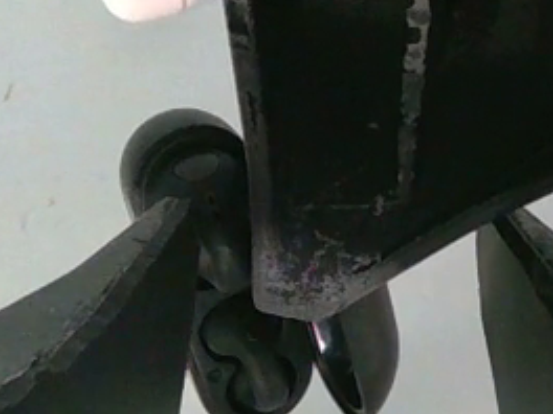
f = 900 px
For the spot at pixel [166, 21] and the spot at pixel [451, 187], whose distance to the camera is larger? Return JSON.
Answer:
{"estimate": "spot at pixel [166, 21]"}
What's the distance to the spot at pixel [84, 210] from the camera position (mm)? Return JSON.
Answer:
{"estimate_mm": 390}
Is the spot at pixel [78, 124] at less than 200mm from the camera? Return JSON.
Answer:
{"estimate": false}
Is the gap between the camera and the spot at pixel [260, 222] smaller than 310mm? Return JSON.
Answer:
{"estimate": true}
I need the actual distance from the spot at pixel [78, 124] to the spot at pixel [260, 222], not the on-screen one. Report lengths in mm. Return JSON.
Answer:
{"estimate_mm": 248}
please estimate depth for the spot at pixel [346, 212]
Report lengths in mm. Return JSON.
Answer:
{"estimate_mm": 138}
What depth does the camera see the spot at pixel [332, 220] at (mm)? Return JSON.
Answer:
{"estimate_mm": 140}
